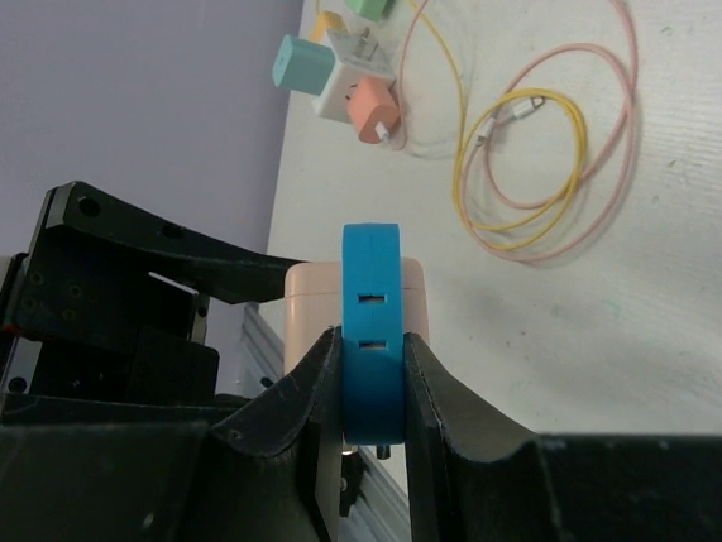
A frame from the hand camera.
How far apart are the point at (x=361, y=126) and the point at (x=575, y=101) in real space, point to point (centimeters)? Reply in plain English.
The point at (x=575, y=101) lies at a distance from the point at (x=361, y=126) of about 19.9 cm.
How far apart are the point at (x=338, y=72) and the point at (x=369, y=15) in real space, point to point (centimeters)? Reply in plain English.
The point at (x=369, y=15) lies at a distance from the point at (x=338, y=72) of about 7.5 cm.
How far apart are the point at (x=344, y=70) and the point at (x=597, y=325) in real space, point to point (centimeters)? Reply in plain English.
The point at (x=597, y=325) lies at a distance from the point at (x=344, y=70) of about 30.2 cm.
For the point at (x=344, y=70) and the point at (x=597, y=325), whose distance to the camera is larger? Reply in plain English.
Between the point at (x=344, y=70) and the point at (x=597, y=325), the object deeper in the scene is the point at (x=344, y=70).
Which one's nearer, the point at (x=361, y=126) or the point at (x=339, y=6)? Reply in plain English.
Of the point at (x=361, y=126) and the point at (x=339, y=6), the one in front from the camera's view is the point at (x=361, y=126).
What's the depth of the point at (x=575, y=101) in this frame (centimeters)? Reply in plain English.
The distance between the camera and the point at (x=575, y=101) comes out to 29.5 cm.
